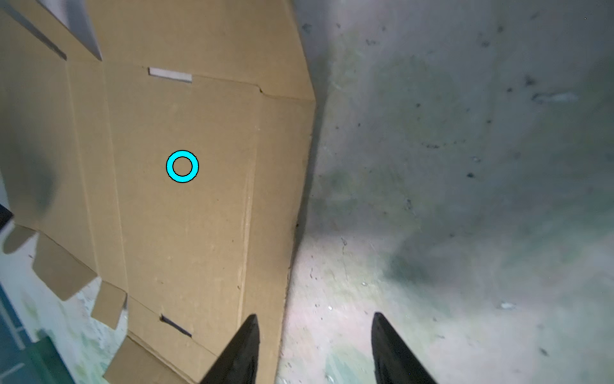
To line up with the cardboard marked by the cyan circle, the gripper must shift left.
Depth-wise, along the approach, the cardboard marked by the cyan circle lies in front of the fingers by 0.083 m.
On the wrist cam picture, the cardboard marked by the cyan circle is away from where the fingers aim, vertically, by 0.040 m up.
